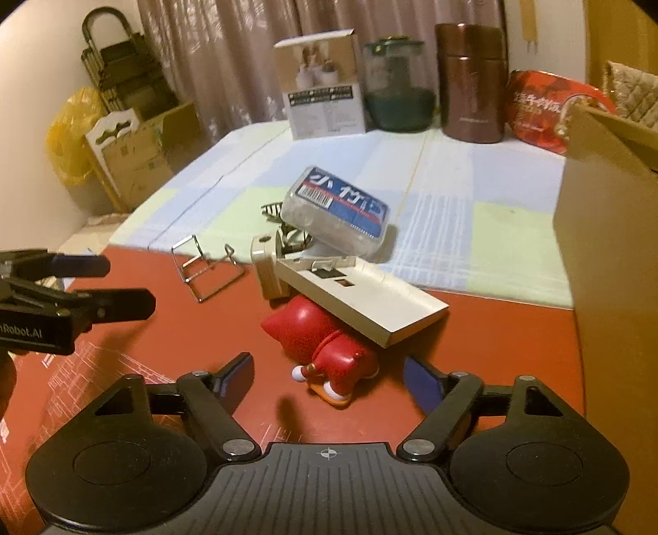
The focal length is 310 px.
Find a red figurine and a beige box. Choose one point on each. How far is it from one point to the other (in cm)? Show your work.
Red figurine: pixel (334, 359), depth ≈ 16.4 cm
Beige box: pixel (316, 67), depth ≈ 40.3 cm
Offset in the image plane ≈ 38.9 cm
Depth offset = 40.3 - 16.4 = 23.9 cm
Straight-line distance = sqrt(offset in the image plane^2 + depth offset^2) = sqrt(38.9^2 + 23.9^2) = 45.7 cm
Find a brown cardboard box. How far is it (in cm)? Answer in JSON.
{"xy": [149, 154], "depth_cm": 93.7}
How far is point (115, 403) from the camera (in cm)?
6.7
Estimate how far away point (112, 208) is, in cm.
116.8
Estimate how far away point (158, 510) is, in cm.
3.5
